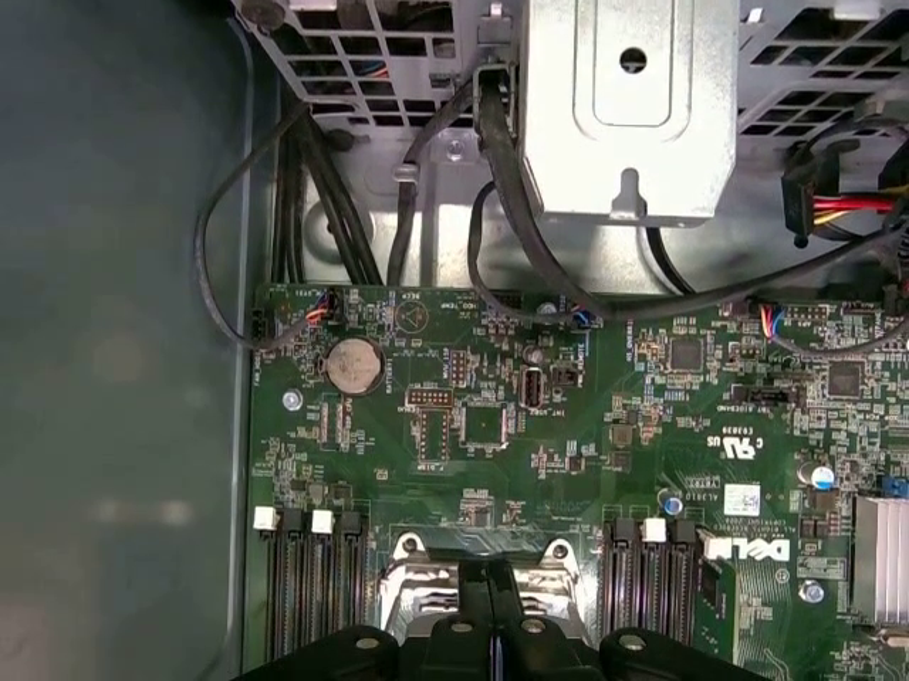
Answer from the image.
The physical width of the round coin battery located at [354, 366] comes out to 2.0 cm.
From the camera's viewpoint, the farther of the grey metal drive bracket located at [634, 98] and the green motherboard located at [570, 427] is the green motherboard.
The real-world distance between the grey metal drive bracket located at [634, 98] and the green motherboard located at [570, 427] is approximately 11.9 cm.
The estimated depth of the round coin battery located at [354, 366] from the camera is 20.5 cm.
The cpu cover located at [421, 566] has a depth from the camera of 19.9 cm.
